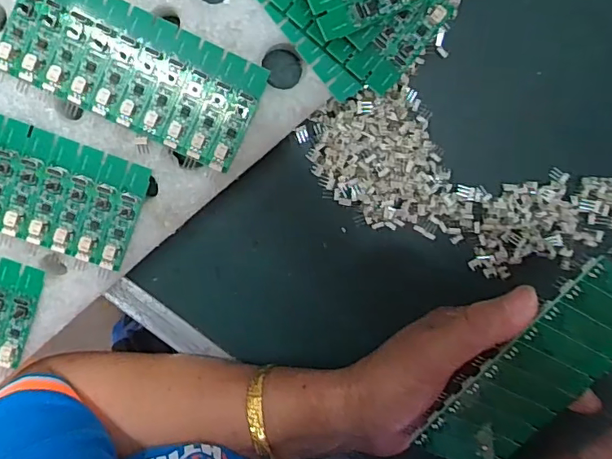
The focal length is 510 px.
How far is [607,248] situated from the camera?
360 millimetres

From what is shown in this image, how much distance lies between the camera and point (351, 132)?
314mm

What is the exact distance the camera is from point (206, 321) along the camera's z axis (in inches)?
13.32

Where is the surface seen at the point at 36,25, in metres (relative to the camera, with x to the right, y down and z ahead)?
(-0.145, -0.110, 0.261)

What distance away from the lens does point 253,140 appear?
29.0 cm

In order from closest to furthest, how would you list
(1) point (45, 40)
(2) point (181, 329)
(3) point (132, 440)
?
1. (1) point (45, 40)
2. (3) point (132, 440)
3. (2) point (181, 329)

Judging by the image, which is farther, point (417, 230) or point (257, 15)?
point (417, 230)

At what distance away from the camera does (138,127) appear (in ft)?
0.92

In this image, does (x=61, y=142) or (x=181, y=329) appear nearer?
(x=61, y=142)

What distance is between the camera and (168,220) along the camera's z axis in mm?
290

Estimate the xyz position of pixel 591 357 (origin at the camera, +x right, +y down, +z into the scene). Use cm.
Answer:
(14.6, 6.5, 28.1)

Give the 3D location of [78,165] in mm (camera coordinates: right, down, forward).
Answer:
(-127, -36, 277)

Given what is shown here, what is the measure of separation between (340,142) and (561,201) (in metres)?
0.15

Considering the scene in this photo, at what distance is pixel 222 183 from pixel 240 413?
133 mm

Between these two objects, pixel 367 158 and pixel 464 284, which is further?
pixel 464 284

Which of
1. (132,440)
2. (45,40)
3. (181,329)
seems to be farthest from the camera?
(181,329)

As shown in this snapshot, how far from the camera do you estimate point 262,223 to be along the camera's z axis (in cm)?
33.3

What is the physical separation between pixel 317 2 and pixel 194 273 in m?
0.18

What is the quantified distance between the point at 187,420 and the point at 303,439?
0.226 ft

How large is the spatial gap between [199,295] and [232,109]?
125mm

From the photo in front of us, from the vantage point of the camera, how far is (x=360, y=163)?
0.32 meters

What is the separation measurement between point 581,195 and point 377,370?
7.21 inches

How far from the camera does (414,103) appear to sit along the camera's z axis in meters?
0.32
